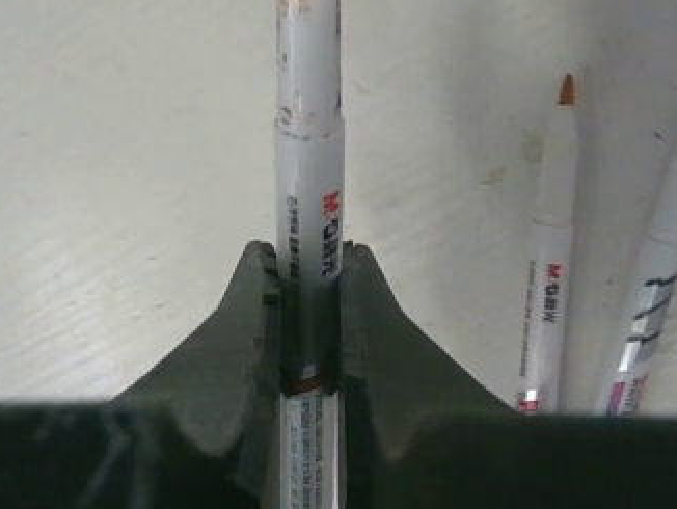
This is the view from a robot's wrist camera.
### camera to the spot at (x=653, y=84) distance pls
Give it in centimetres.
18.8 cm

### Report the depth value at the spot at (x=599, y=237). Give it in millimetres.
202 mm

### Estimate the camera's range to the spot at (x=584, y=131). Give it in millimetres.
197 mm

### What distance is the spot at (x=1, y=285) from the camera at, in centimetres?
26.6 cm

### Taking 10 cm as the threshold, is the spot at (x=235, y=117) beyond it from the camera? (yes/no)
yes

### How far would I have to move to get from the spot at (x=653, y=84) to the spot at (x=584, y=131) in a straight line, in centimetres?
1.9 cm

